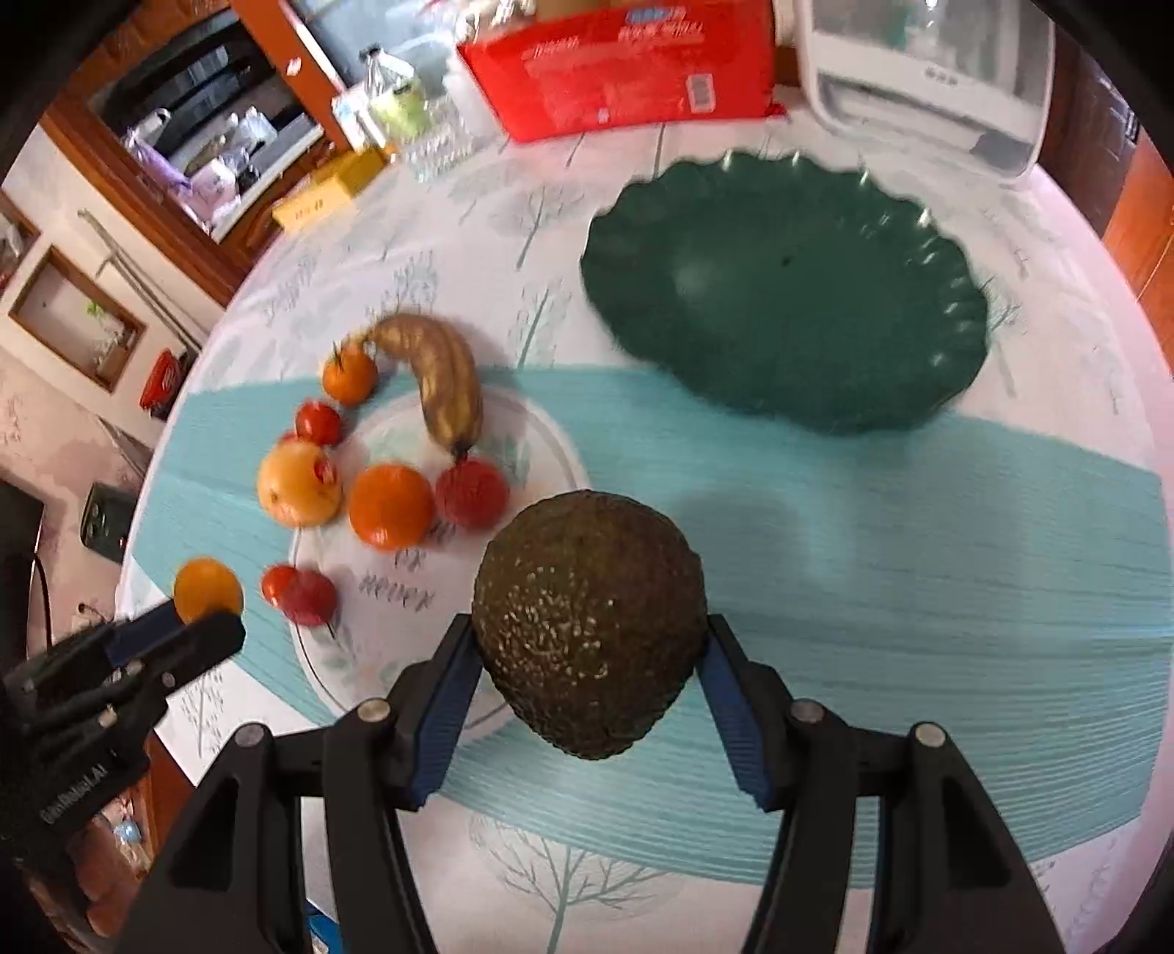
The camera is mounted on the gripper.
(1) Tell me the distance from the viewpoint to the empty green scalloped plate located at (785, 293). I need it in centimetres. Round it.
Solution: Approx. 21 cm.
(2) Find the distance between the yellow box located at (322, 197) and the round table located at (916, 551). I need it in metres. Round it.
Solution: Approx. 0.76 m.
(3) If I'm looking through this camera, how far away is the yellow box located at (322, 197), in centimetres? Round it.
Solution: Approx. 45 cm.
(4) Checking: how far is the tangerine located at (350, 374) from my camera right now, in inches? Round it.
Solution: Approx. 10 in.
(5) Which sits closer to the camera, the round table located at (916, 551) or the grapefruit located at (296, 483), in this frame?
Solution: The round table.
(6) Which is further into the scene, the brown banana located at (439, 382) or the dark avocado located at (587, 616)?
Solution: The brown banana.
